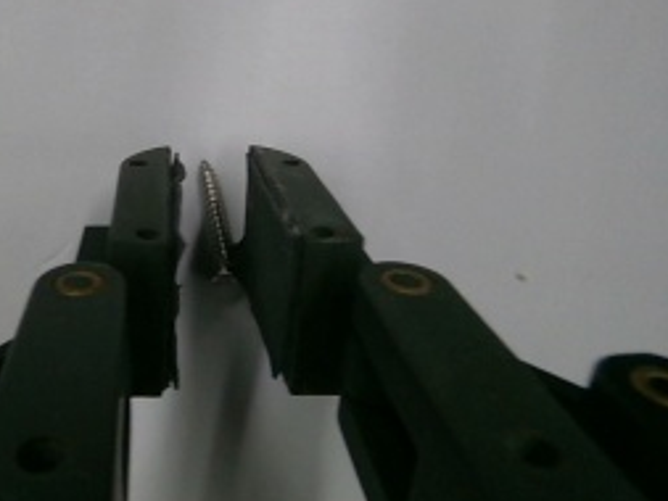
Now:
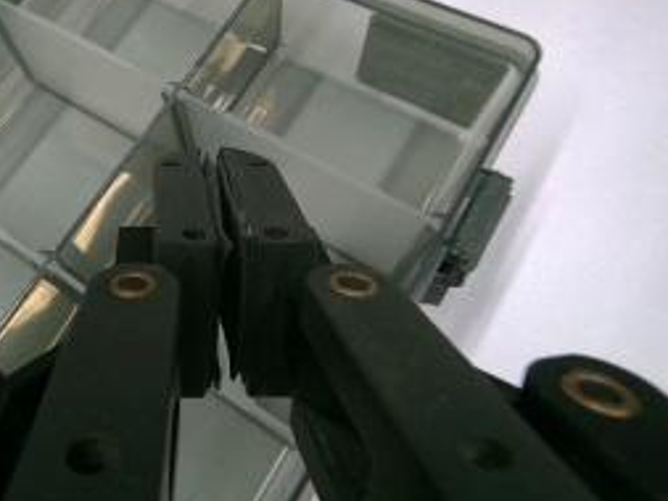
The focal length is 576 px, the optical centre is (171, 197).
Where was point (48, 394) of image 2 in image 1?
on the gripper
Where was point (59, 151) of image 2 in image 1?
out of view
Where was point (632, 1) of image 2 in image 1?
out of view
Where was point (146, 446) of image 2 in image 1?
on the gripper
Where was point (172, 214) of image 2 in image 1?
on the gripper
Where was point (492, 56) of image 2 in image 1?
out of view
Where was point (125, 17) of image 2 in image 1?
out of view
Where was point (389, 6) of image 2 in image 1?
out of view
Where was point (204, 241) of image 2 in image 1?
on the gripper
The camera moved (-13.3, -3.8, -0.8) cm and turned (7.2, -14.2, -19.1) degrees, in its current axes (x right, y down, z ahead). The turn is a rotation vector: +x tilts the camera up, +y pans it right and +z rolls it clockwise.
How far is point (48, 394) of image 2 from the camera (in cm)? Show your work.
Same point in image 1: it moves with the camera, so can't triangulate
Depth ≈ 5.7 cm
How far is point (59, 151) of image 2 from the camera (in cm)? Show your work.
Same point in image 1: out of view, so can't triangulate
Depth ≈ 17.8 cm
